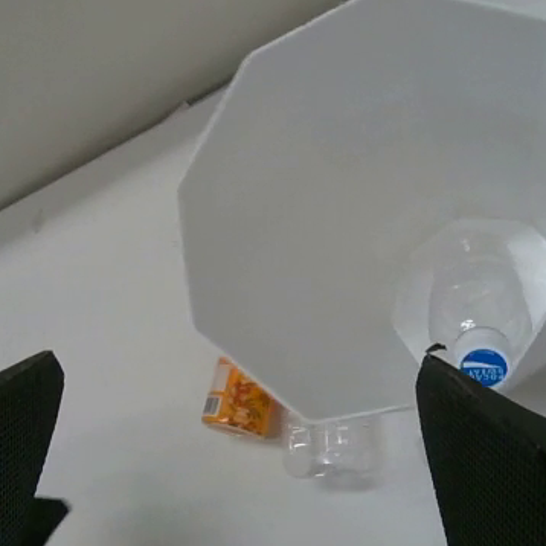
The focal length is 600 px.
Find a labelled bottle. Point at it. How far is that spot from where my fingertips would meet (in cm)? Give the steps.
Where the fingertips would meet: at (237, 365), depth ~ 14.9 cm
Labelled bottle: at (478, 305), depth ~ 52.2 cm
Forward = object depth - fingertip depth = 52.2 - 14.9 = 37.3 cm
Right of the fingertips ~ 19.5 cm
Down from the fingertips ~ -1.1 cm
Straight-line distance = sqrt(forward**2 + right**2 + down**2) = sqrt(37.3**2 + 19.5**2 + (-1.1)**2) = 42.1 cm
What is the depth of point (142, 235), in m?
0.75
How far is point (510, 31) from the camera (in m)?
0.27
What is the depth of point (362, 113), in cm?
38.9
